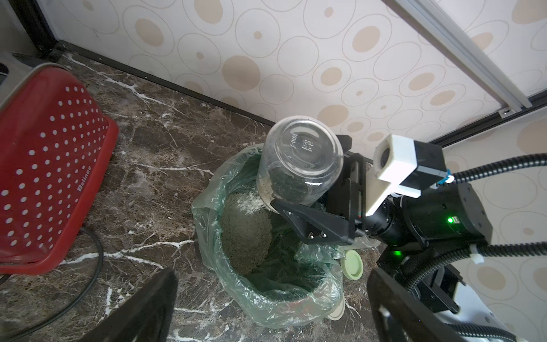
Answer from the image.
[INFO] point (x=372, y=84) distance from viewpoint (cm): 55.3
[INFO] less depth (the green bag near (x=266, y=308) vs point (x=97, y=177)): green bag near (x=266, y=308)
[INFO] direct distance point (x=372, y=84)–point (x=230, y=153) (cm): 44.8
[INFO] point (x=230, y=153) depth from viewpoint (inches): 21.2
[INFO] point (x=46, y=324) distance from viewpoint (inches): 11.4
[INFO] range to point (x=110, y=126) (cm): 38.9
